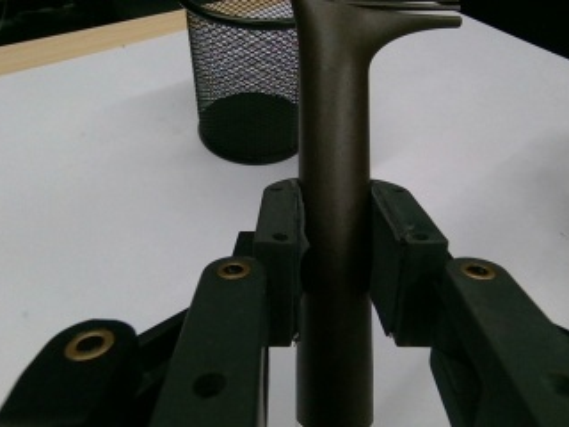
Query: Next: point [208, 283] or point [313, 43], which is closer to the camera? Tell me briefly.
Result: Point [208, 283] sits closer.
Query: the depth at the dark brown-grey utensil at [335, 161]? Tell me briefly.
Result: I'd estimate 8.9 cm.
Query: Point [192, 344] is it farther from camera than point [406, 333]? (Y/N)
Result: N
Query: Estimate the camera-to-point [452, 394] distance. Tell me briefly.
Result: It's roughly 6.5 cm from the lens.
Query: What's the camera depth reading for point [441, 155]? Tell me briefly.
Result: Roughly 29.0 cm from the viewpoint.
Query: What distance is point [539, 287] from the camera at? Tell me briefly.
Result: It's about 21.4 cm away.
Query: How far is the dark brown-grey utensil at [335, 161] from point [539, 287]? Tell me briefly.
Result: It's about 19.4 cm.
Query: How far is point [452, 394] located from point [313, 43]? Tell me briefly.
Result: It's about 8.0 cm.
